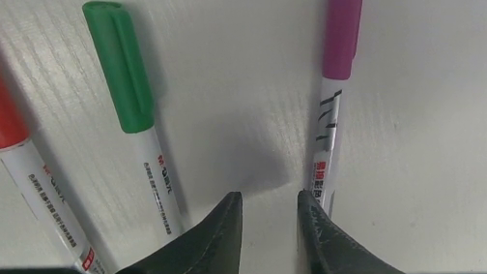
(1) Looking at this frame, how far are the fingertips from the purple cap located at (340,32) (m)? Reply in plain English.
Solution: The Euclidean distance from the gripper fingertips to the purple cap located at (340,32) is 0.068 m.
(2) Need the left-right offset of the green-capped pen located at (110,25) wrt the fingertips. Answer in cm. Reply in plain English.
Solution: The side offset from the fingertips to the green-capped pen located at (110,25) works out to 4.6 cm to the left.
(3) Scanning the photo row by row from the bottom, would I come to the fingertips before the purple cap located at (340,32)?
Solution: Yes.
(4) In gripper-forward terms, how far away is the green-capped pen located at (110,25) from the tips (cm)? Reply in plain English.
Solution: Depth-wise, along the approach, the green-capped pen located at (110,25) lies in front of the fingers by 1.8 cm.
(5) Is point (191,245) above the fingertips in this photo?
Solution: No.
